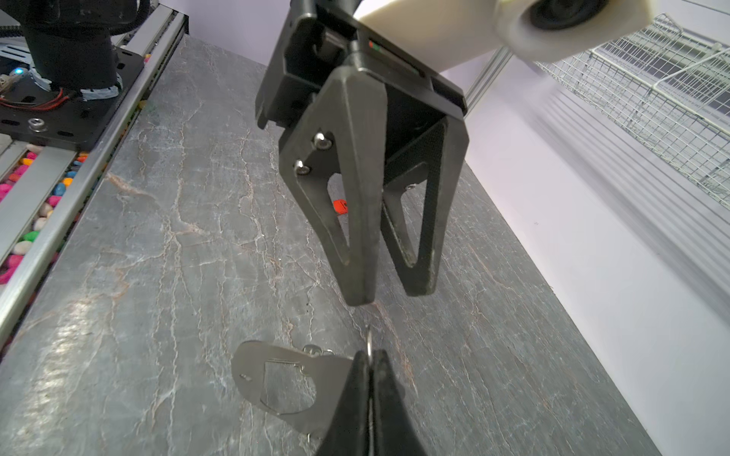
Estimate the real-world distance between the spot at <365, 403> and the spot at <564, 316>. No need to be exact.
567 mm
Estimate the real-world distance between the spot at <349, 143> and the spot at <479, 401>. No need to be exact.
321 mm
Estimate the real-world distance between the spot at <121, 285> and the spot at <430, 89>. No need to be exact.
265 mm
What's the camera's distance to the spot at <349, 143>? No need to be exact.
92 mm
